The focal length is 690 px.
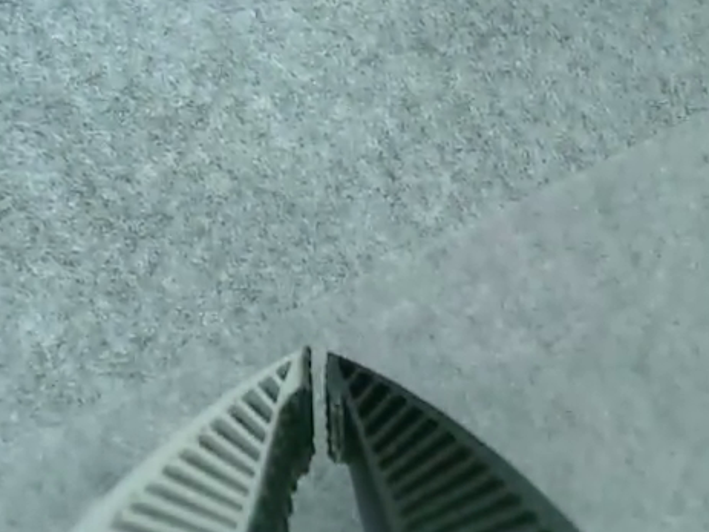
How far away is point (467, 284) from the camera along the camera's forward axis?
24.3cm

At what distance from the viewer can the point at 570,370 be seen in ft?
0.81

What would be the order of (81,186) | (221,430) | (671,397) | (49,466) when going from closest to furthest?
1. (221,430)
2. (49,466)
3. (81,186)
4. (671,397)

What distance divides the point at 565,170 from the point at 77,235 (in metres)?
0.18

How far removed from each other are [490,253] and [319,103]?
8.2 cm

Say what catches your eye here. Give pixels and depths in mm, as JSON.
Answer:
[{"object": "mat", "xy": [340, 74], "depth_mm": 249}]

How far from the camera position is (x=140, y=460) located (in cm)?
19.4

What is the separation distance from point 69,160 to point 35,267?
0.112 ft

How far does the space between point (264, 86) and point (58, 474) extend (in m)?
0.14

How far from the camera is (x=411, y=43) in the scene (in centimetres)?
26.4

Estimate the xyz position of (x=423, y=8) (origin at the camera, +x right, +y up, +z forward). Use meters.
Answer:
(0.027, 0.101, 0.270)

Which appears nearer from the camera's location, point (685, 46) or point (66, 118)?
point (66, 118)

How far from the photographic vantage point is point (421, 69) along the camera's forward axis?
262mm

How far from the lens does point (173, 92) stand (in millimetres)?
226

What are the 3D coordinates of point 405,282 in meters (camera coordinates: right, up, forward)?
(0.017, -0.006, 0.235)

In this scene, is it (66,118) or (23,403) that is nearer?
(23,403)

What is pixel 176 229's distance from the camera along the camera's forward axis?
0.21 m

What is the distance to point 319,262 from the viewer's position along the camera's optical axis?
0.23 metres
